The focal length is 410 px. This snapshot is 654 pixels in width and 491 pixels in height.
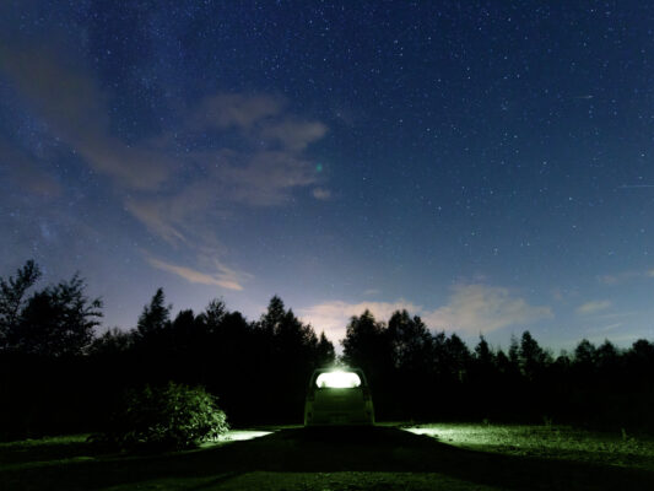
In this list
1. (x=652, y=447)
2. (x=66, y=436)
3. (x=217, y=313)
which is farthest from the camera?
(x=217, y=313)

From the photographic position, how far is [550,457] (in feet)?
26.3

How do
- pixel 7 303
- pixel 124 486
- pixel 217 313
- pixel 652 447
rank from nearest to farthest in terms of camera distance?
pixel 124 486
pixel 652 447
pixel 7 303
pixel 217 313

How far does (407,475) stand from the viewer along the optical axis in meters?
5.88

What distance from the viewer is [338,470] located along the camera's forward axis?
652cm

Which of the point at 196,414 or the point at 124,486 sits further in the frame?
the point at 196,414

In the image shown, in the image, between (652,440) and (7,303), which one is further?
(7,303)

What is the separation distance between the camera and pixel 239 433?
608 inches

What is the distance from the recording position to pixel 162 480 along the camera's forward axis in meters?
5.98

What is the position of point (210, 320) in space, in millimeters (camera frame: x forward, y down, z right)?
(64372, 12048, -18421)

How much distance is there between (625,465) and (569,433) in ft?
25.3

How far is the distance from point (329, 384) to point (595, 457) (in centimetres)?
664

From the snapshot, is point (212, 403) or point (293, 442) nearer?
point (293, 442)

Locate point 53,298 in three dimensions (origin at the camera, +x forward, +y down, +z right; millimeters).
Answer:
(32935, 4371, -22081)

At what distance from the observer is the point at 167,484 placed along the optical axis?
5.66 meters

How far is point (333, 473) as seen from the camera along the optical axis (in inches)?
248

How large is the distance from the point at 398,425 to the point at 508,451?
1254 centimetres

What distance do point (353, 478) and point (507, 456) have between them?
4039 mm

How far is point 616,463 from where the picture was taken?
23.6 feet

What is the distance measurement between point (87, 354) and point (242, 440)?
27.9 metres

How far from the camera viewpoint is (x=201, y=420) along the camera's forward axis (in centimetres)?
1110

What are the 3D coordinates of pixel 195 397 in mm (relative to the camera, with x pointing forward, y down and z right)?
(11360, 4248, -3662)

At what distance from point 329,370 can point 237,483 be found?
19.0 feet
